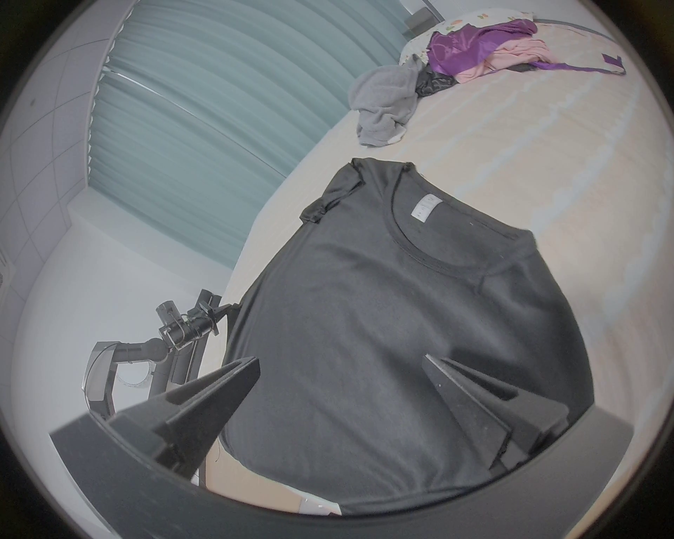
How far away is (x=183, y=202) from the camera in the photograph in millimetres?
1552

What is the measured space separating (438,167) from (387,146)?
15.9cm

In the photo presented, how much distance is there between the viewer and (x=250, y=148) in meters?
1.279

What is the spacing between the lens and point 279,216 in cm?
67.9

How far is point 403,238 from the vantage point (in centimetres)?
17.6

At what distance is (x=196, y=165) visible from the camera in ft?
4.256

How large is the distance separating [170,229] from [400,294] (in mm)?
2690

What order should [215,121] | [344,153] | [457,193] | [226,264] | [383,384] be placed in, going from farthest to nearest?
[226,264]
[215,121]
[344,153]
[457,193]
[383,384]

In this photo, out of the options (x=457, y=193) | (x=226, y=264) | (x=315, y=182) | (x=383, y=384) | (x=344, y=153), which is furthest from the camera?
(x=226, y=264)

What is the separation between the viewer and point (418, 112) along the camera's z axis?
0.923ft

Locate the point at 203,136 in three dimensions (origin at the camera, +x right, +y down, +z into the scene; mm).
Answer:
(-1143, -1135, 1121)

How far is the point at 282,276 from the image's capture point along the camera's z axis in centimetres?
36.3

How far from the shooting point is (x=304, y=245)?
35.0 cm

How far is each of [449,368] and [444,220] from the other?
0.129 m

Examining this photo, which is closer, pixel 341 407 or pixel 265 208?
pixel 341 407

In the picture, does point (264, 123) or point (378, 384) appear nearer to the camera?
point (378, 384)

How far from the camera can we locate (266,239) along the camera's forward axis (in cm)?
65.7

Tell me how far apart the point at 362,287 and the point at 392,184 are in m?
0.143

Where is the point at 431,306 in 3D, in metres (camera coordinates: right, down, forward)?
(0.072, 0.028, 0.127)

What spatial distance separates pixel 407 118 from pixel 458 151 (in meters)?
0.212

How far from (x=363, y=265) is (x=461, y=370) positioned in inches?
5.79

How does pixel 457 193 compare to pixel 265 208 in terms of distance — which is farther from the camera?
pixel 265 208

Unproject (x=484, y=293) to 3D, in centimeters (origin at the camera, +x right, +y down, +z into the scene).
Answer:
(10.0, 1.7, 10.2)
